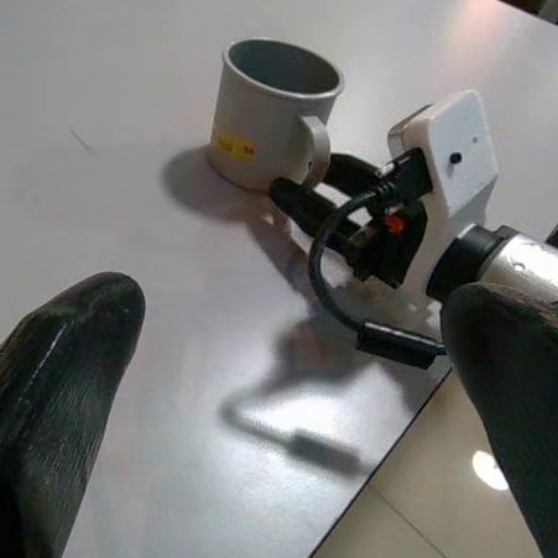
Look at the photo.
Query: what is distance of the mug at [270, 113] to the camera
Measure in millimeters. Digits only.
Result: 311
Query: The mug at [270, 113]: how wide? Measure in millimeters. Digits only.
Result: 75
